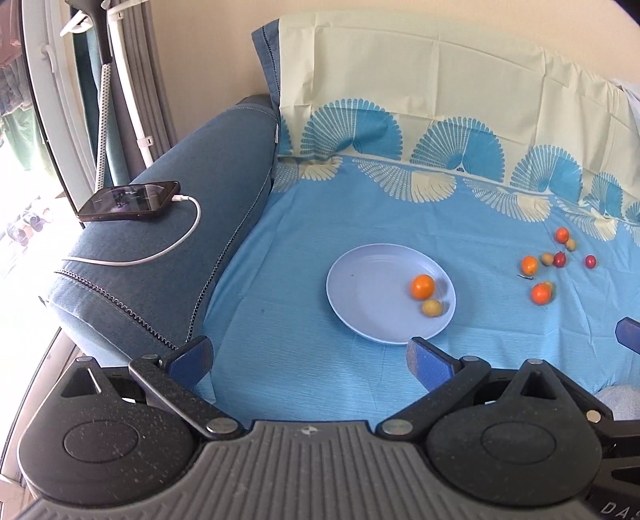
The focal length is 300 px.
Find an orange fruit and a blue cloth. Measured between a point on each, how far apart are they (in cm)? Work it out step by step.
Orange fruit: pixel (423, 286), depth ≈ 42.4 cm
Blue cloth: pixel (285, 362), depth ≈ 37.1 cm
Gap in the image plane ≈ 22.2 cm
Depth gap = 42.4 − 37.1 = 5.3 cm
Straight-line distance = √(gap in the image plane² + depth gap²) = √(22.2² + 5.3²) = 22.8 cm
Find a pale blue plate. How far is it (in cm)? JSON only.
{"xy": [370, 280], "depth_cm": 46.4}
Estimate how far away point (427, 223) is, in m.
0.57
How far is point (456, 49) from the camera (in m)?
0.52
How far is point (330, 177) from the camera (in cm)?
67.6
